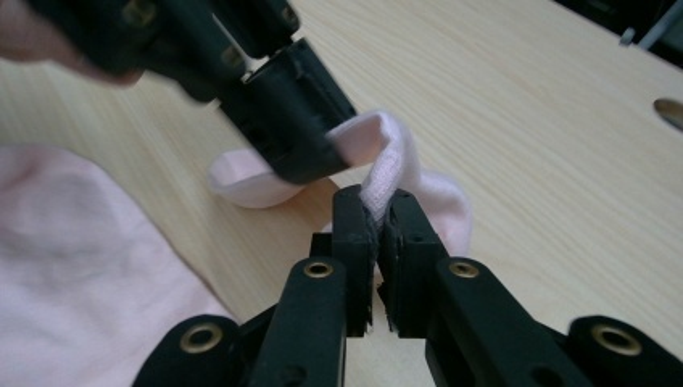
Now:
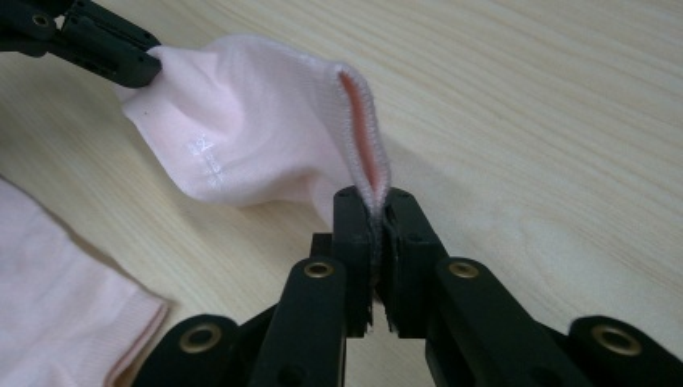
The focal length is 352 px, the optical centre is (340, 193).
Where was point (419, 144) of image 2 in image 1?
[502, 249]
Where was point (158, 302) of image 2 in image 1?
hidden
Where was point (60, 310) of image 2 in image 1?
[160, 326]
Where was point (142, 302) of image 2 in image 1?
hidden
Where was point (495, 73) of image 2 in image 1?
[559, 206]
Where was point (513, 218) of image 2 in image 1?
hidden
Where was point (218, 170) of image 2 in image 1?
hidden
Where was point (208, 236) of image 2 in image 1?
hidden
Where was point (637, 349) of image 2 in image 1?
on the gripper
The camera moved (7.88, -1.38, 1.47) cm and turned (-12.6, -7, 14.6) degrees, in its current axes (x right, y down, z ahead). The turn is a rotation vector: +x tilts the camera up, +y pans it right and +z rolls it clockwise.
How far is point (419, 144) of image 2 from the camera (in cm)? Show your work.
Same point in image 1: (502, 249)
Lens distortion: small
Corrected for the turn = (502, 249) rotated by (12.6, 7, -14.6) degrees = (557, 122)
Disparity in x = 557 - 419 = 138 px
Pixels from centre = 557 - 340 = 217 px
Depth = (focal length · move right - pixels from centre · move ahead) / disparity = (352 · 7.88 - 217 · 1.47) / 138 = (2773.76 - 318.99) / 138 = 2454.77 / 138 = 17.8 cm
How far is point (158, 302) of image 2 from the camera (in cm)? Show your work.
Same point in image 1: hidden, so can't triangulate
Estimated depth ≈ 15.6 cm
